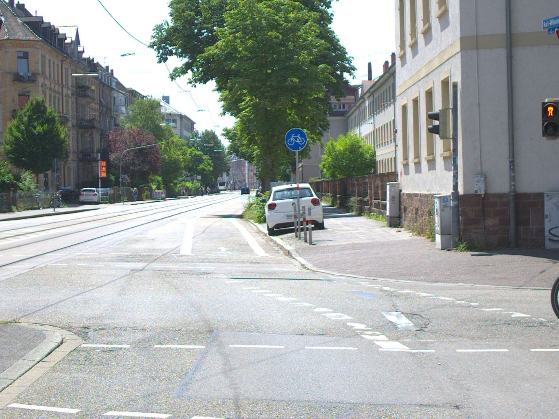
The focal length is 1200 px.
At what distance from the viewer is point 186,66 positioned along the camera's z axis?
65.4 m

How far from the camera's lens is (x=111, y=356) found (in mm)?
10750

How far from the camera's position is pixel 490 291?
17.8 m

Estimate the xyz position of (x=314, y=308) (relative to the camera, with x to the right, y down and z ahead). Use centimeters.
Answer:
(42, 120, 1463)

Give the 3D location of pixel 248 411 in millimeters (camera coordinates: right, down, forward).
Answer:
(-211, 1385, 8257)

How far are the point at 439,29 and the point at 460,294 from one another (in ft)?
39.0

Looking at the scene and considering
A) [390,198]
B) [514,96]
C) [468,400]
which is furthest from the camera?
[390,198]

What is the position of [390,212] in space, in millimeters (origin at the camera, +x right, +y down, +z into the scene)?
(3806, 92, 41185)

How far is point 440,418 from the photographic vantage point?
26.5ft

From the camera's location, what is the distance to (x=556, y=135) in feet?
74.7

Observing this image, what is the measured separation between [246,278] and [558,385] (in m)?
10.9

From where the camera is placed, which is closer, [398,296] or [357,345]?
[357,345]

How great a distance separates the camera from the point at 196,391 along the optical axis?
29.4 feet

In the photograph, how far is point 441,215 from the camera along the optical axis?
28.0 metres

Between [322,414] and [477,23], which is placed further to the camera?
[477,23]

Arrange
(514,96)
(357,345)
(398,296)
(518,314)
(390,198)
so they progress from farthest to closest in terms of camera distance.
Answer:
(390,198)
(514,96)
(398,296)
(518,314)
(357,345)

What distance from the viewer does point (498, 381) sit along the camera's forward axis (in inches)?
381

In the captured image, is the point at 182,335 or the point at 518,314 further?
the point at 518,314

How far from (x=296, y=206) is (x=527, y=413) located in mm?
27256

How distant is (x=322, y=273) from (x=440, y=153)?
27.5 ft

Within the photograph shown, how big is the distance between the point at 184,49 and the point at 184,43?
20.1 inches

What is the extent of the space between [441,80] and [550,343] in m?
16.6

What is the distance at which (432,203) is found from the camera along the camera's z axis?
2949 centimetres
